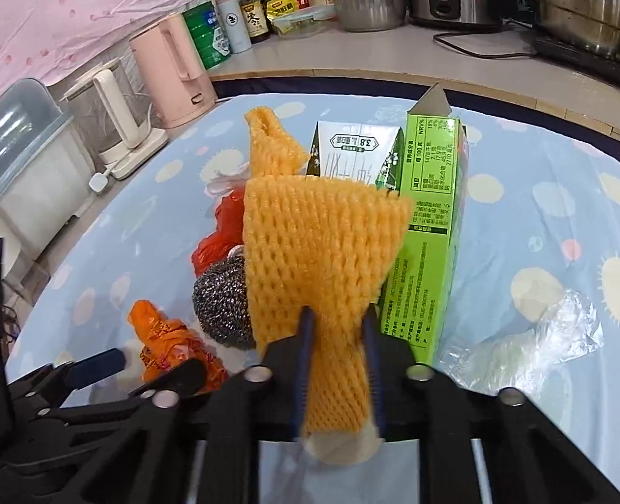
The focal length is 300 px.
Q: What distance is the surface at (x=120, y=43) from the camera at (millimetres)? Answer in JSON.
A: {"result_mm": 524}
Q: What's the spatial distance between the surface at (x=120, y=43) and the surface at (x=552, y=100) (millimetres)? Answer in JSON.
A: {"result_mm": 909}
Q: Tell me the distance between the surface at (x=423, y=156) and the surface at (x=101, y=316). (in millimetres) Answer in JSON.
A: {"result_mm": 321}
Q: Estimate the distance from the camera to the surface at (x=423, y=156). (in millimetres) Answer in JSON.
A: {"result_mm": 140}
